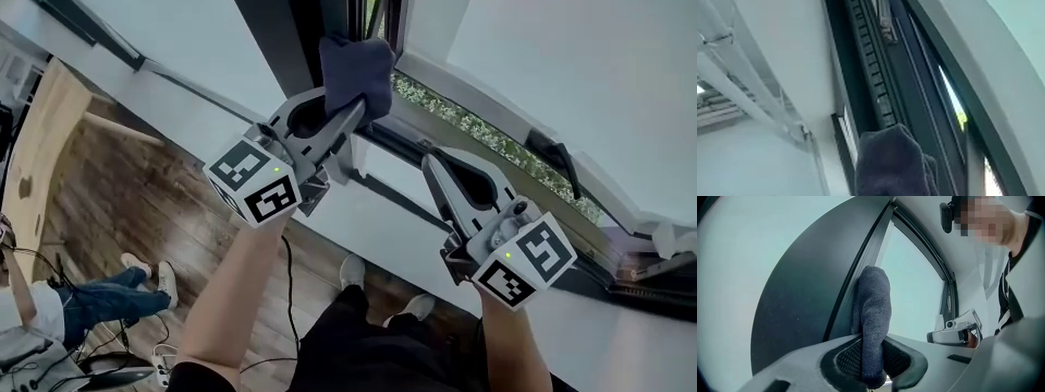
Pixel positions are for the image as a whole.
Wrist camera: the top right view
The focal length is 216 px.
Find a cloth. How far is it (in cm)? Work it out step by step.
Pixel: (895, 175)
Edges: (855, 178), (935, 178)
Size in the image = 935 − 855 = 80 px
Actual size ≈ 8.3 cm
Distance = focal length × actual size ÷ size in the image = 216 × 8.3 ÷ 80 = 22.4 cm
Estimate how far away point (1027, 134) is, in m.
0.25
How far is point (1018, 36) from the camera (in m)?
0.21
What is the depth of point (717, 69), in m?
1.06
